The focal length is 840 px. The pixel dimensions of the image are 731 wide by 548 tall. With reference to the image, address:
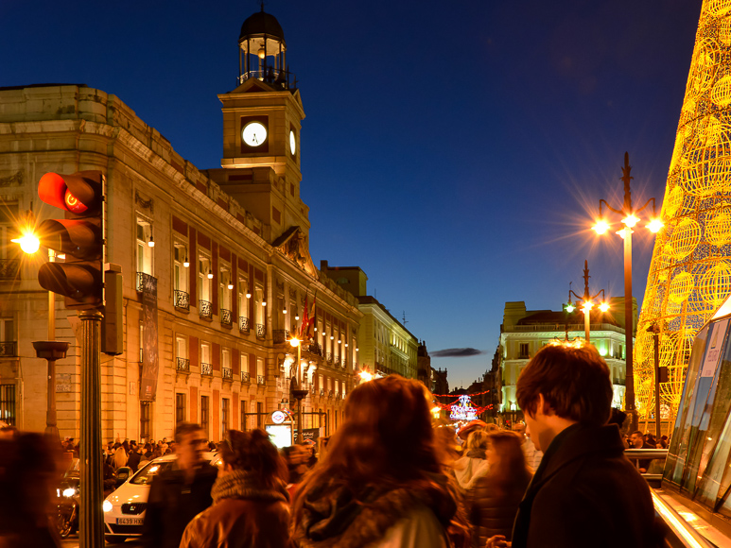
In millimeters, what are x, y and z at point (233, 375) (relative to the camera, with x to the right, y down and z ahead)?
(-7281, 5591, 46353)

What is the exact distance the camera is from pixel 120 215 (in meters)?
31.5

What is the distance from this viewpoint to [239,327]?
47914 millimetres

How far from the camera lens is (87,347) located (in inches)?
235

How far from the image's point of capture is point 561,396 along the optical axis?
2.77 metres

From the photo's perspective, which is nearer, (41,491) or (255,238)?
(41,491)

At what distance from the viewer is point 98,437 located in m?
5.90

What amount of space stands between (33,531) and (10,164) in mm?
29803

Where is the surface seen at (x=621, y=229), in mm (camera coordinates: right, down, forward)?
(6000, -1052, 19647)

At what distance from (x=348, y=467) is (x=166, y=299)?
3502 cm

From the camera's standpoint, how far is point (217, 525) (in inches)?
175

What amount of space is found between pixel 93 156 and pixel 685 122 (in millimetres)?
20081

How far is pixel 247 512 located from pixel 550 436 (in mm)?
2241

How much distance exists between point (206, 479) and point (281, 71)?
5825 cm

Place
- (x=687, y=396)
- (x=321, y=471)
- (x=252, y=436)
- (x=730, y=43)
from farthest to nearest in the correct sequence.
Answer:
1. (x=730, y=43)
2. (x=687, y=396)
3. (x=252, y=436)
4. (x=321, y=471)

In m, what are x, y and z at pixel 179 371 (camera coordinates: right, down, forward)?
(-8.36, 4.39, 37.86)

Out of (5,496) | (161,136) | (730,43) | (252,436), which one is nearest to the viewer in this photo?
(5,496)

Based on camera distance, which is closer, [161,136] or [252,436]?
[252,436]

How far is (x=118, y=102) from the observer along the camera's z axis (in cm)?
3176

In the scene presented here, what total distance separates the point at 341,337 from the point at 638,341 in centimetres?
5718

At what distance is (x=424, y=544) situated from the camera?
2.77 meters

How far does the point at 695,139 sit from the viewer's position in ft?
68.0
